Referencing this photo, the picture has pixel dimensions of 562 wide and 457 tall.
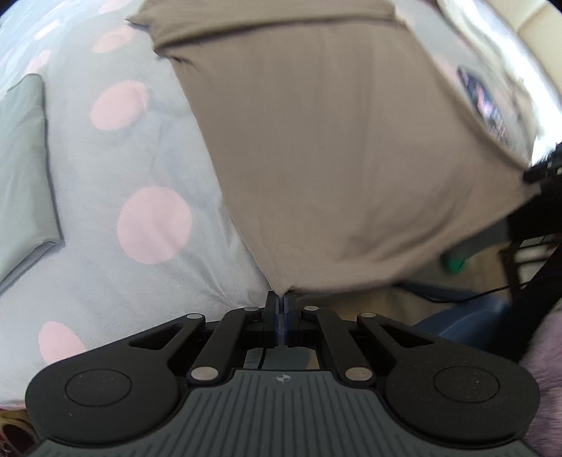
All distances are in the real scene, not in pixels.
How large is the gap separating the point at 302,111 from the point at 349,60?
11.3 centimetres

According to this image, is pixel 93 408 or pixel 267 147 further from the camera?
pixel 267 147

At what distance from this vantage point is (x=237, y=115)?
0.764 feet

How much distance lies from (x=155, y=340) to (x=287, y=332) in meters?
0.051

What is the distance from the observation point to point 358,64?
0.869 feet

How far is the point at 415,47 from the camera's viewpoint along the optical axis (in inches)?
11.80

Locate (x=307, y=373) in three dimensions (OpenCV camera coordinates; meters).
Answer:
(0.006, 0.035, 0.061)

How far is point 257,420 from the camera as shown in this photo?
45 mm

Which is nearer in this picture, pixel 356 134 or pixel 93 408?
pixel 93 408

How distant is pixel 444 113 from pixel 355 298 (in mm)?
272

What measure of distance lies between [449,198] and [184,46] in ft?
1.168

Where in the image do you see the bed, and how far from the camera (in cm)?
(147, 168), 21.6 cm

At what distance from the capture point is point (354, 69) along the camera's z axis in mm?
262

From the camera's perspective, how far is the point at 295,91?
0.799 feet

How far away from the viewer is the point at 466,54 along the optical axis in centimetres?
33.9

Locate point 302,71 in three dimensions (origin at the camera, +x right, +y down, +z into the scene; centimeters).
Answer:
(2.3, -18.1, 24.9)

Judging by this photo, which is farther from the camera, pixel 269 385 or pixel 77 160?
pixel 77 160

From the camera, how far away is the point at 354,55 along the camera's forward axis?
0.877ft
